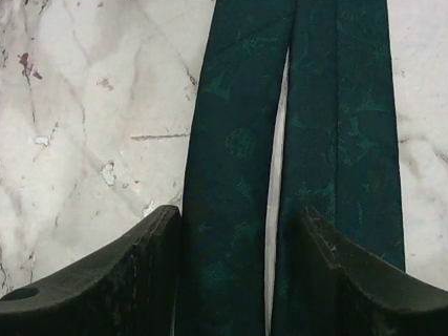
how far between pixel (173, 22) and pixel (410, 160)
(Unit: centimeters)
The direct distance between pixel (173, 22) and pixel (410, 160) works out to 11.2 cm.
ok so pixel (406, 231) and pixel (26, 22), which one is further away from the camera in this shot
Between pixel (26, 22) and pixel (406, 231), the one that lies farther from the camera is pixel (26, 22).
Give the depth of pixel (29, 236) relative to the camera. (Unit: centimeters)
The z-distance from the camera to pixel (29, 236) is 15.8 cm.
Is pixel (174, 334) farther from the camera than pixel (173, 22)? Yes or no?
No.
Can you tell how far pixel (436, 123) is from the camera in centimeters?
The distance from the camera to pixel (436, 123) is 15.7 cm.
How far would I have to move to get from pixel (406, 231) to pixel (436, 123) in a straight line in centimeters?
Measured in 3D, the distance from pixel (406, 231) to pixel (436, 123) is 4.5 cm.
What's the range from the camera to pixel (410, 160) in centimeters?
The camera sees pixel (410, 160) at a depth of 15.5 cm.
